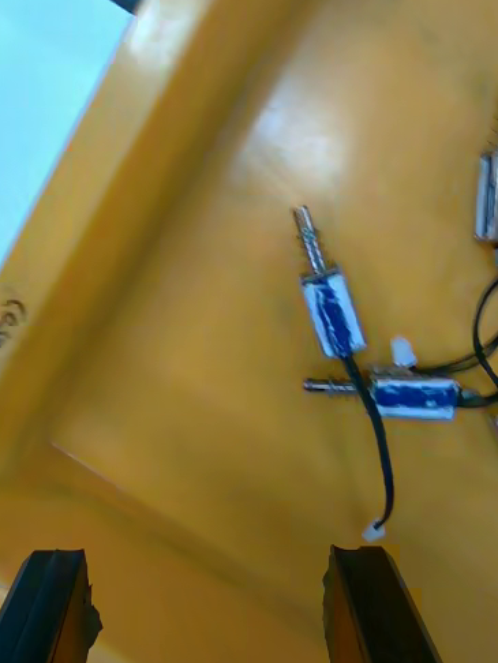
**Question:** Which has the larger distance to the camera, the spot at (x=459, y=622) or the spot at (x=109, y=592)?
**Answer:** spot at (x=459, y=622)

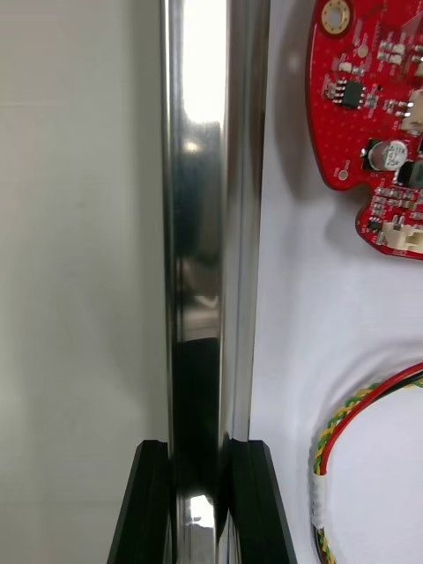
**Question:** Which has the larger distance to the camera, the spot at (x=286, y=154) or the spot at (x=19, y=402)?
**Answer:** spot at (x=19, y=402)

